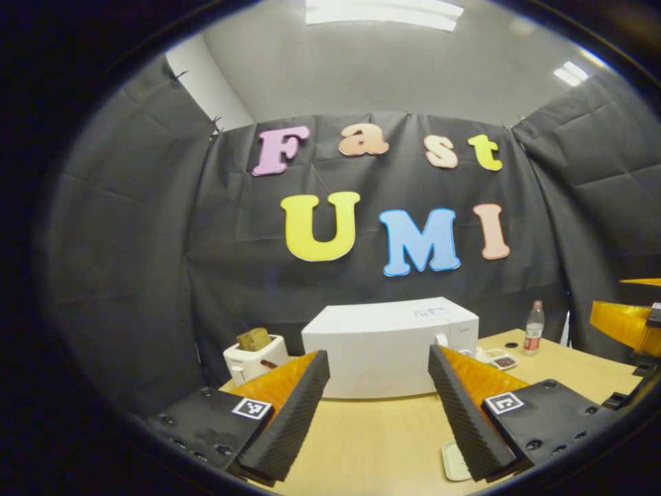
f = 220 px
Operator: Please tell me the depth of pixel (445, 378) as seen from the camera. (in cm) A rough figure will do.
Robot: Approximately 9 centimetres.
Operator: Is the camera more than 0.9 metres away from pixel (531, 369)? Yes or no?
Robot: No.
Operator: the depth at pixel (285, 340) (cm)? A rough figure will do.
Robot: The camera is 90 centimetres from pixel (285, 340).
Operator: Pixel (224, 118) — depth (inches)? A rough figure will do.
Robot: It's 60 inches away.
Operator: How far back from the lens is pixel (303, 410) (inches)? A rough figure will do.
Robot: Roughly 3 inches.
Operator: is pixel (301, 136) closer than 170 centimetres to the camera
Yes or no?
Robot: Yes.
